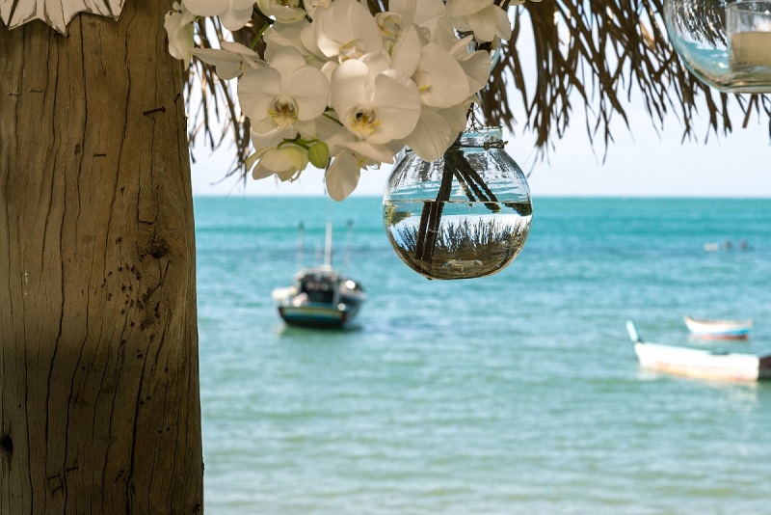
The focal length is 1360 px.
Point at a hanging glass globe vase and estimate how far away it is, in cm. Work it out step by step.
Location: (458, 208)
Edge pixels: (396, 253), (519, 168)
Span in the image = √((519 - 396)² + (253 - 168)²) = 150 px
Actual span ≈ 14.3 cm
Depth = focal length · actual span / span in the image = 1360 · 14.3 / 150 = 129.7 cm
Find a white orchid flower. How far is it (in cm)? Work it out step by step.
Location: (375, 99)
Edge pixels: (335, 68), (412, 130)
Span in the image = √((412 - 335)² + (130 - 68)²) = 99 px
Actual span ≈ 8.9 cm
Depth = focal length · actual span / span in the image = 1360 · 8.9 / 99 = 122.3 cm
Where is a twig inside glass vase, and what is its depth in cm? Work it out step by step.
Location: (443, 196)
Edge pixels: (417, 259), (480, 146)
Span in the image = √((480 - 417)² + (259 - 146)²) = 129 px
Actual span ≈ 12.4 cm
Depth = focal length · actual span / span in the image = 1360 · 12.4 / 129 = 130.7 cm
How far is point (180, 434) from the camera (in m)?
1.342
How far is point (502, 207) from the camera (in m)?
1.298
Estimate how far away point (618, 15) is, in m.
1.477
